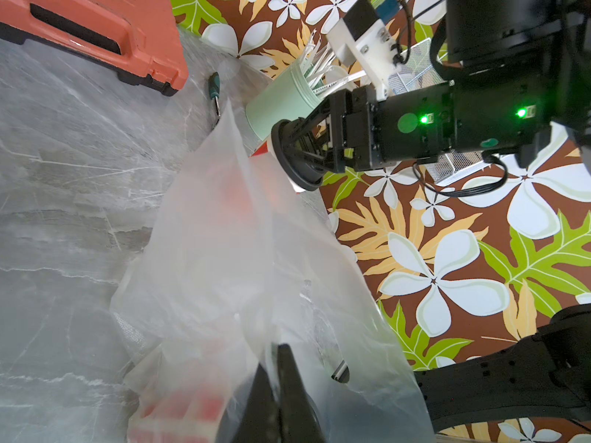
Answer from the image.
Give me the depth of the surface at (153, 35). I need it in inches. 13.2 inches
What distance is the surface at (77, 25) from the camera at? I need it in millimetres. 276 millimetres
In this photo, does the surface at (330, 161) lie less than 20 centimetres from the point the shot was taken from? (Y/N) N
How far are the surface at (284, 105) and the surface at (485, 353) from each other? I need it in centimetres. 69.4 centimetres
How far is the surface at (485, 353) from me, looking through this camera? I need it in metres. 0.615 metres
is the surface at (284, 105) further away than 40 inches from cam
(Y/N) N
